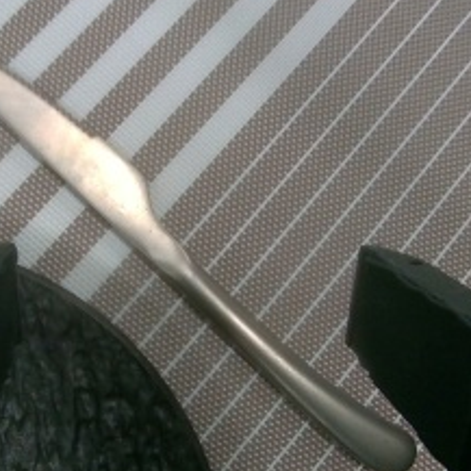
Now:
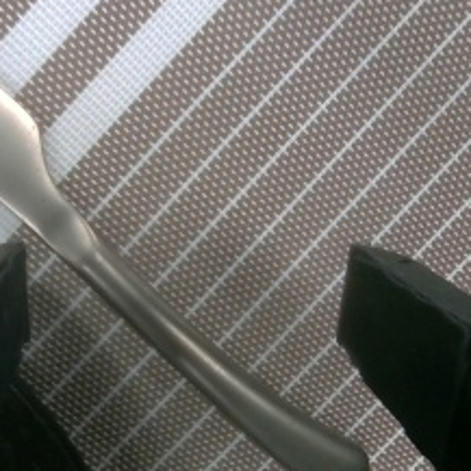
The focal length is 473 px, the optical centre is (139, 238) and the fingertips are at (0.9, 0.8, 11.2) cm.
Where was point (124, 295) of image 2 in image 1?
[207, 304]
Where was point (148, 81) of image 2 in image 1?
[219, 150]
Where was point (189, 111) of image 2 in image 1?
[249, 170]
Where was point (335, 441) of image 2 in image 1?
[386, 429]
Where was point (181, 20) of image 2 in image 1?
[239, 110]
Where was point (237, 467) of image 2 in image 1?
[305, 454]
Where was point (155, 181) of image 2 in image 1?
[227, 218]
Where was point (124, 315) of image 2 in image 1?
[207, 321]
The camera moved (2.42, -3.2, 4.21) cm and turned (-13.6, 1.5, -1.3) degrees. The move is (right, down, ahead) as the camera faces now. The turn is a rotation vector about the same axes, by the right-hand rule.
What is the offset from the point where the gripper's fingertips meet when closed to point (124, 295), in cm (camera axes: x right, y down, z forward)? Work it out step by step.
Match in image 1: (207, 304)
Lens distortion: small
Corrected for the turn = (207, 304) rotated by (13.6, -1.5, 1.3) degrees = (194, 192)
Parallax in y = 192 − 295 = -103 px
Pixels from centre = 192 − 238 = -46 px
Depth = (focal length × move down − pixels from centre × move ahead) ÷ parallax = (473 × (-3.2) − (-46) × 4.21) ÷ (-103) = (-1513.6 − (-193.66)) ÷ (-103) = -1319.94 ÷ (-103) = 12.8 cm
Right of the camera = (x − centre x) × depth ÷ focal length = (124 − 139) × 12.8 ÷ 473 = -0.4 cm
Down from the camera = (y − centre y) × depth ÷ focal length = (295 − 238) × 12.8 ÷ 473 = 1.5 cm
From the fingertips = (right, down, depth) − fingertips = (-0.4, 1.5, 12.8) − (0.9, 0.8, 11.2) = (-1.3, 0.7, 1.6) cm
Would closing now pinch that exact spot? maybe
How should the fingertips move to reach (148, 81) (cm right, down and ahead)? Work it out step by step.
Match in image 1: (219, 150)
Lens distortion: small
Corrected for the turn = (219, 150) rotated by (13.6, -1.5, 1.3) degrees = (215, 29)
Parallax in x = 215 − 148 = 67 px
Pixels from centre = 215 − 139 = 76 px
Depth = (focal length × move right − pixels from centre × move ahead) ÷ parallax = (473 × 2.42 − 76 × 4.21) ÷ 67 = (1144.66 − 319.96) ÷ 67 = 824.7 ÷ 67 = 12.3 cm
Right of the camera = (x − centre x) × depth ÷ focal length = (148 − 139) × 12.3 ÷ 473 = 0.2 cm
Down from the camera = (y − centre y) × depth ÷ focal length = (81 − 238) × 12.3 ÷ 473 = -4.1 cm
From the fingertips = (right, down, depth) − fingertips = (0.2, -4.1, 12.3) − (0.9, 0.8, 11.2) = (-0.7, -4.9, 1.1) cm
Would closing now pinch that exact spot? no
